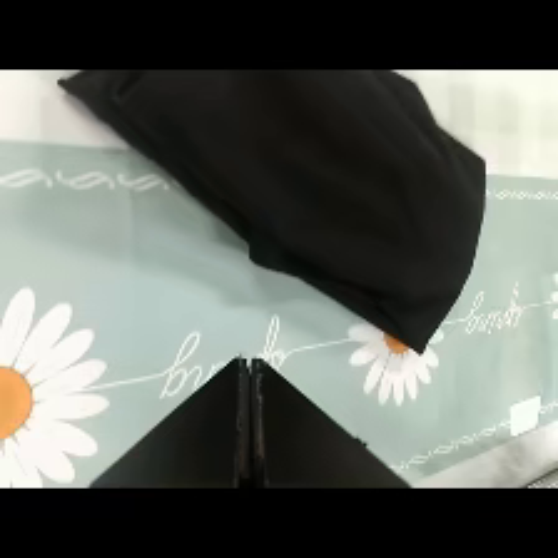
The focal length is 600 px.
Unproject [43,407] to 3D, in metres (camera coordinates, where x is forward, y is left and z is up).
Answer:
(0.305, 0.110, -0.060)

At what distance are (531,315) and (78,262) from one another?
465 mm

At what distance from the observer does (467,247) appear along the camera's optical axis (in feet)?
1.645

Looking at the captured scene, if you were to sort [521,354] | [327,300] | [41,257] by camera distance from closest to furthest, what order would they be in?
1. [41,257]
2. [327,300]
3. [521,354]

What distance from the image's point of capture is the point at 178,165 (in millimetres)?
350

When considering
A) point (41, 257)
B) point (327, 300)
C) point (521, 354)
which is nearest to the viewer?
point (41, 257)

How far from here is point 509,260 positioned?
22.45 inches

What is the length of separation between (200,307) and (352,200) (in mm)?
144

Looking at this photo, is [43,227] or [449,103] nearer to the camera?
[43,227]

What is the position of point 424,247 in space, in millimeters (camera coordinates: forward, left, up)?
(470, -130, 32)

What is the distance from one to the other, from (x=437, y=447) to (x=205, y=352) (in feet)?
0.827

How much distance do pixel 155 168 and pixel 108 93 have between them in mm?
47

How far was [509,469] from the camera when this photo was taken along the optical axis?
581 millimetres

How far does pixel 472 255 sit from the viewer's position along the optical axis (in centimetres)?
50.9

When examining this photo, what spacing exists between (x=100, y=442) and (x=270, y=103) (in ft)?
0.758

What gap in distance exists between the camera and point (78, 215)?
0.315 metres

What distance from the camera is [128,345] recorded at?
333 mm

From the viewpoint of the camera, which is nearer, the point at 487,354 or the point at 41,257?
the point at 41,257

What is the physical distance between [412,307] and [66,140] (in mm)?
287

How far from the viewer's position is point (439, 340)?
1.657 feet

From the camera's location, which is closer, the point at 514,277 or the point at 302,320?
the point at 302,320

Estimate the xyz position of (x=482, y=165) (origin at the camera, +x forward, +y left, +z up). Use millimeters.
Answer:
(534, -198, 110)

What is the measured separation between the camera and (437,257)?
479 mm
